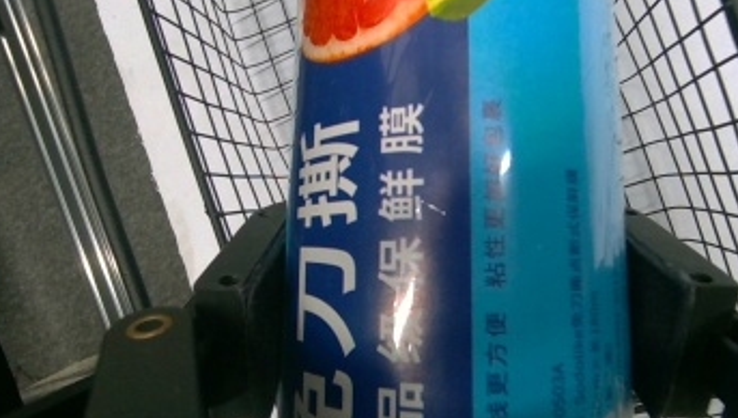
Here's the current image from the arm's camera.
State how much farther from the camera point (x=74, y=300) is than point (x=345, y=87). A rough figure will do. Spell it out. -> Forty-three inches
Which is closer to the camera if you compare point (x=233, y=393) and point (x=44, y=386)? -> Point (x=233, y=393)
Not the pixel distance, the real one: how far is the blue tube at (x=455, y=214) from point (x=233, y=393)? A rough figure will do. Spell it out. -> Two inches
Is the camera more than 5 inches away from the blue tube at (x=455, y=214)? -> No
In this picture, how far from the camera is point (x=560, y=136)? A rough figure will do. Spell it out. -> Two inches
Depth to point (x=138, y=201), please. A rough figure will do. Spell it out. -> Forty-one inches
